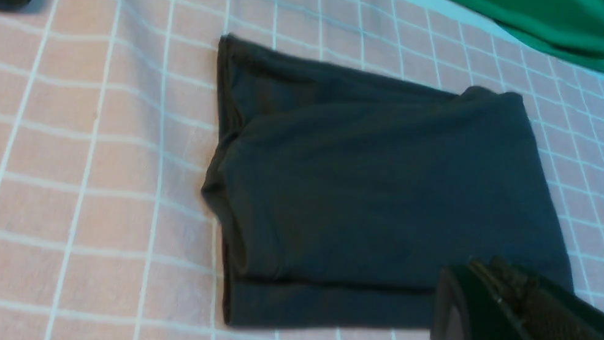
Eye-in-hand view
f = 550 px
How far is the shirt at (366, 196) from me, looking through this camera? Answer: about 16.6 in
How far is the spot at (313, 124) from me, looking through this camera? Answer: about 16.8 in
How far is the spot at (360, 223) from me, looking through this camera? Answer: about 16.0 in
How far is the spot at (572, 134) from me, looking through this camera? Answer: about 25.8 in
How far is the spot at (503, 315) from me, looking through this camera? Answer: about 3.9 in
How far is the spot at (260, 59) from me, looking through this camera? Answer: about 17.3 in
